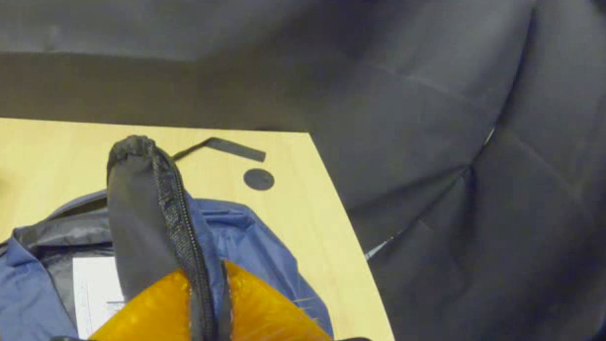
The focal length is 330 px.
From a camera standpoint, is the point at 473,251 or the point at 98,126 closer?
the point at 98,126

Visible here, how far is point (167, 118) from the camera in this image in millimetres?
608

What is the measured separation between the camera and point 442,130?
70.5 cm

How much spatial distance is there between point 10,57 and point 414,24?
2.546 ft

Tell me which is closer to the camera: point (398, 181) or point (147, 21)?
point (147, 21)

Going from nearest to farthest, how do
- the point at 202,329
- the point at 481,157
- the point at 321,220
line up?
the point at 202,329 < the point at 321,220 < the point at 481,157

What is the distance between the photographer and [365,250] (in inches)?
40.16

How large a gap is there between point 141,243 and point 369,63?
563 mm

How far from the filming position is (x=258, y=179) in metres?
0.592

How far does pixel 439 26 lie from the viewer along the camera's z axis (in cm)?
53.8

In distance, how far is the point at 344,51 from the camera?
0.567 meters

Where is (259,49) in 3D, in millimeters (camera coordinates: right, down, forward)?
(-66, -238, 532)

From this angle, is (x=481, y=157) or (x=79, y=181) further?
(x=481, y=157)

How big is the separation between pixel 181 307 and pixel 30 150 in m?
0.605

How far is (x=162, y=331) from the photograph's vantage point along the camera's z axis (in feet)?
0.272

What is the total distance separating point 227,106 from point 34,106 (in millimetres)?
420

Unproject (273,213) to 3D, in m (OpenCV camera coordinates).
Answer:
(-0.047, 0.080, 0.543)

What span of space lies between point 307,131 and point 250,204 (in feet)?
0.853

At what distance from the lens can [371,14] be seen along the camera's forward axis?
1.686 ft

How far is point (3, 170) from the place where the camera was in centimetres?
40.8

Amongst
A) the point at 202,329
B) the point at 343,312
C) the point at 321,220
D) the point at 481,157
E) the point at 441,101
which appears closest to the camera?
the point at 202,329

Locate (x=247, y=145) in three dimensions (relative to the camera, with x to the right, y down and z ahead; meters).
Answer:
(-0.111, -0.058, 0.652)

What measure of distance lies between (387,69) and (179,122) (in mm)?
436
